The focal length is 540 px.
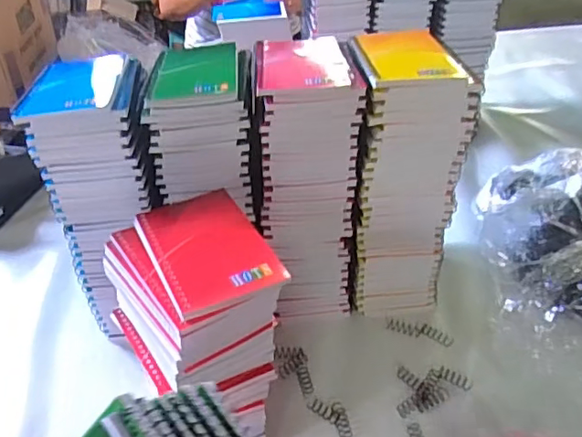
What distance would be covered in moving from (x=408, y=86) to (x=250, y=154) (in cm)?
15.1

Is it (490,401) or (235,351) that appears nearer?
(235,351)

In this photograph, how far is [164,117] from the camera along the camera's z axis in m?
0.473

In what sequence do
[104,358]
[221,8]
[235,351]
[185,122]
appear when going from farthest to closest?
[221,8]
[104,358]
[185,122]
[235,351]

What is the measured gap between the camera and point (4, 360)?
607mm

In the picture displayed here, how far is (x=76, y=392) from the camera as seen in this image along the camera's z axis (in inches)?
22.07

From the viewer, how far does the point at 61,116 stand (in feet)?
1.486

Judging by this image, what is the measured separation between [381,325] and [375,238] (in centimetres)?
11.3

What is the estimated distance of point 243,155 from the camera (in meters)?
0.504

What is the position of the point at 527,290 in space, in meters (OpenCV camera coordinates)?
(0.220, 0.067, 0.523)

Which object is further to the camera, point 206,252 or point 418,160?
point 418,160

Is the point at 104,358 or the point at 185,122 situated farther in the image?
the point at 104,358

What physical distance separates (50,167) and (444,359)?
1.427 ft

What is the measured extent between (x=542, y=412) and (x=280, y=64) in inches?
15.80

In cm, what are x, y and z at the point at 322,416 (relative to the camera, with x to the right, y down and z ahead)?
(2.9, 18.9, 52.3)

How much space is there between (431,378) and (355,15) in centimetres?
53.8

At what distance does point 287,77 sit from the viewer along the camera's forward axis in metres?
0.486

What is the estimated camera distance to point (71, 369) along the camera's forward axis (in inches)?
22.72

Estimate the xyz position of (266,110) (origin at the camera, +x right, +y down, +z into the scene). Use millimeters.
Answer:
(-22, -95, 479)

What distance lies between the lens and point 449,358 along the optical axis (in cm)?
57.8

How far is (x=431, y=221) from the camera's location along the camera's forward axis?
1.841 ft

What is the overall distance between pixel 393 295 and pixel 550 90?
27.61 inches

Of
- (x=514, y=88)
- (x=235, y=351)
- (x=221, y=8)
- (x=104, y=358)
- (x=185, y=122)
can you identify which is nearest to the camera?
(x=235, y=351)
